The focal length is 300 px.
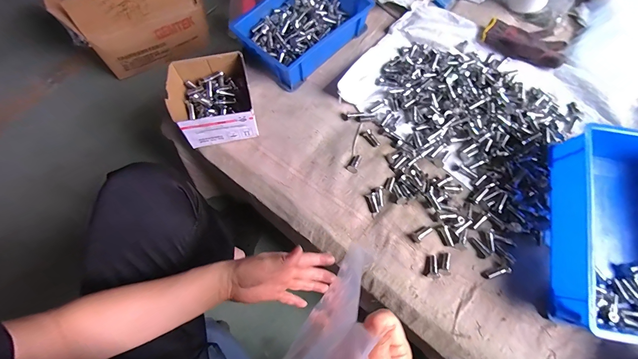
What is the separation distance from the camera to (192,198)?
19.17 inches

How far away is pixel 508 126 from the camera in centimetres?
57.0

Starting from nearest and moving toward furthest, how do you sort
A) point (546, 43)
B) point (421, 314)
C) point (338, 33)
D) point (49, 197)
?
point (421, 314)
point (338, 33)
point (546, 43)
point (49, 197)

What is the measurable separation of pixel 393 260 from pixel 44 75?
1.36m

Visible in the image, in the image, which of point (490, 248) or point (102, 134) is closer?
point (490, 248)

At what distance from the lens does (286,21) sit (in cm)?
65.5

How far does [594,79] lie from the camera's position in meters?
0.64

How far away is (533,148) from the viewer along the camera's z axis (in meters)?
0.55

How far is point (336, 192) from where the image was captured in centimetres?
55.0

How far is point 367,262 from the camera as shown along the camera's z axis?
50.2 centimetres

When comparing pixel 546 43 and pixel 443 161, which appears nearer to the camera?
pixel 443 161

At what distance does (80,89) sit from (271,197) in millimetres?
1020

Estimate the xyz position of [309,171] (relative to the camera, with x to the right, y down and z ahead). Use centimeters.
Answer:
(-1.8, -1.6, 57.3)

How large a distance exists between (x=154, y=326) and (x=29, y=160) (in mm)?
1087

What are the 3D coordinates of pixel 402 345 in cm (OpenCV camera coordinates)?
(7.4, 14.8, 27.1)

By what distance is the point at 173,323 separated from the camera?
0.38 meters

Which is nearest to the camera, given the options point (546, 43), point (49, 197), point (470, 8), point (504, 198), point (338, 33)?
point (504, 198)

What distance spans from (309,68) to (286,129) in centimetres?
14.8

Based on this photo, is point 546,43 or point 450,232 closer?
point 450,232

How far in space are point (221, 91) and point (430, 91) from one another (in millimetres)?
420

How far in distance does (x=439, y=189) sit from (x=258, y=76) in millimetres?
440

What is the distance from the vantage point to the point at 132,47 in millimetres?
979

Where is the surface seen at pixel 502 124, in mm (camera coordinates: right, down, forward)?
(347, -103, 573)
